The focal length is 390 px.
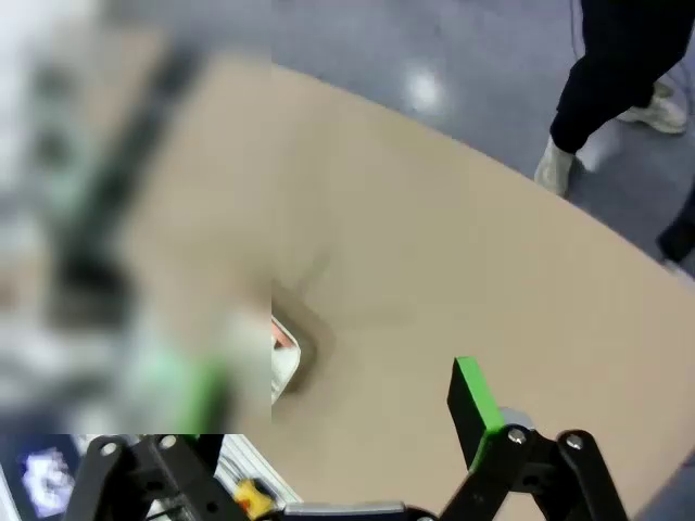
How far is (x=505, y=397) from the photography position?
1.469 feet

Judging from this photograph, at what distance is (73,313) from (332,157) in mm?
577

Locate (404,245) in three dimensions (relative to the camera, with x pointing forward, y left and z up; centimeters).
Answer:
(54.3, -7.6, 2.9)

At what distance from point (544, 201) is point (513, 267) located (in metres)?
0.095

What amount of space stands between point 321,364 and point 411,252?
0.214 m

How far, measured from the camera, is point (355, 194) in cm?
59.5

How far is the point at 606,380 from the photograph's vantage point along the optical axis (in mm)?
388

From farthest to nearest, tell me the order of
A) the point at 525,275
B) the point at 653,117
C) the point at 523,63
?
1. the point at 523,63
2. the point at 653,117
3. the point at 525,275

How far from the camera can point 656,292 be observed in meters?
0.368

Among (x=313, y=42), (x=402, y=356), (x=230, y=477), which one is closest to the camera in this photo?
(x=402, y=356)

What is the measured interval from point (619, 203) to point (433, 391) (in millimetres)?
1030

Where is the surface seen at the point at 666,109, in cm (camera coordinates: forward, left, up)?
(94.7, -108.0, 53.8)

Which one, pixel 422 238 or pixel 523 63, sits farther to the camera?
pixel 523 63

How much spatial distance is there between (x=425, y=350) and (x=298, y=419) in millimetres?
240

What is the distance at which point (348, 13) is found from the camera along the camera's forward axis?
1.766 metres

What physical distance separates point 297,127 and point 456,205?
13.23 inches

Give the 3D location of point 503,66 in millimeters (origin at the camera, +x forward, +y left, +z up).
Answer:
(1346, -613, 797)

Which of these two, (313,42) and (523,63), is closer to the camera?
(523,63)

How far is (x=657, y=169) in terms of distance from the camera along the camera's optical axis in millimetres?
995

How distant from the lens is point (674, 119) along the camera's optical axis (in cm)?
93.0

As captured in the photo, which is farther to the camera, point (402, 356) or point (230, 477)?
point (230, 477)

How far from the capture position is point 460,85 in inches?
56.53

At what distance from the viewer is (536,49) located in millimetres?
1271
